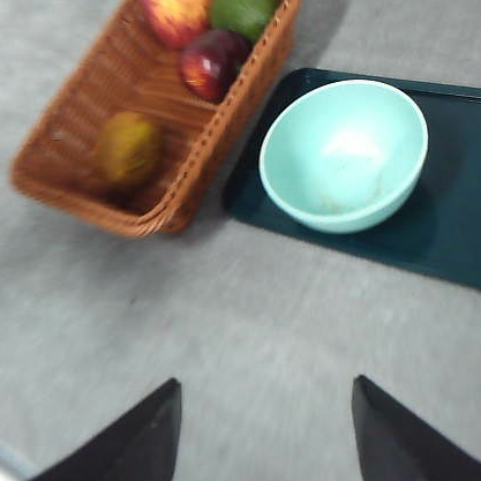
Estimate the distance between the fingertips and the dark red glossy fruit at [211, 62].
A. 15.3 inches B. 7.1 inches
A
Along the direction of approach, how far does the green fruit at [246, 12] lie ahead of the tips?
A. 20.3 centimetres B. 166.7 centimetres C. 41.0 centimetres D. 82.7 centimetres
C
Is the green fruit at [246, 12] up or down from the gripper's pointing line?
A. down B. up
B
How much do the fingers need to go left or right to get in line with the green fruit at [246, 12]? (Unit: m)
0.016 metres left
